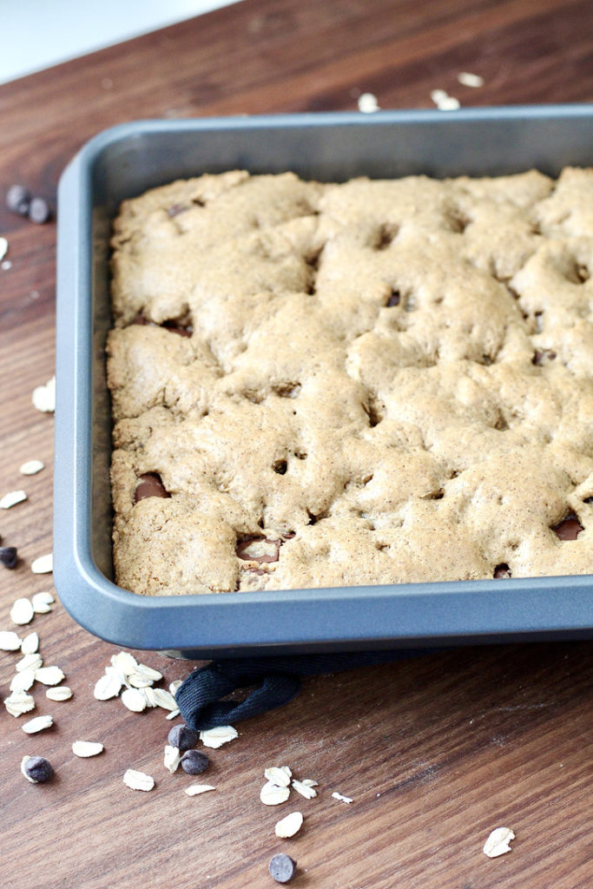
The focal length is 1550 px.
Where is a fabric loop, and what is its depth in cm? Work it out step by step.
Position in the image: (269, 679)
Edge pixels: (179, 704), (422, 651)
Apparent size = √((422 - 179)² + (704 - 651)²) = 249 px
Actual size ≈ 8.5 cm
Distance = focal length · actual size / apparent size = 1550 · 8.5 / 249 = 52.9 cm
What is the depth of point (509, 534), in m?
0.53
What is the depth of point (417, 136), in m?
0.63
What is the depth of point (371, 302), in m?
0.59
